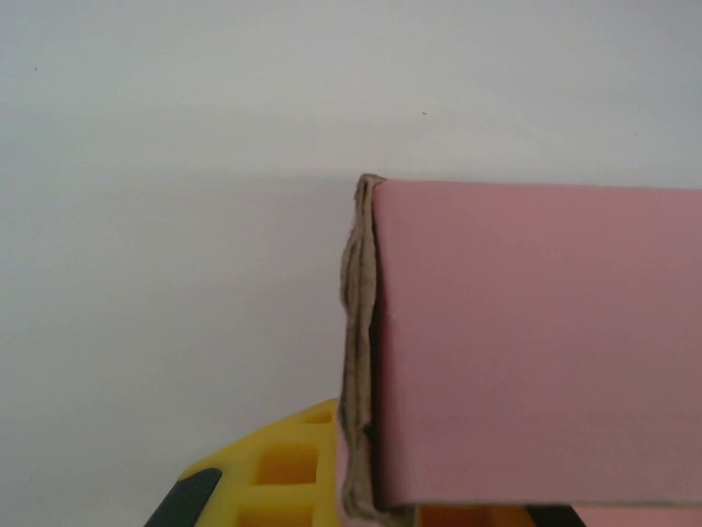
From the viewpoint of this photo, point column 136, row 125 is 0.25 m away.
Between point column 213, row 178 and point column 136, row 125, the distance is 0.06 m.
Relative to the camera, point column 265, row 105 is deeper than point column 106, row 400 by 0.10 m.
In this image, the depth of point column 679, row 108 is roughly 0.38 m.
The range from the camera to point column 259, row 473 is 0.07 m.
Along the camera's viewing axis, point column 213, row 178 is 0.25 m out.
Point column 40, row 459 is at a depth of 0.17 m.
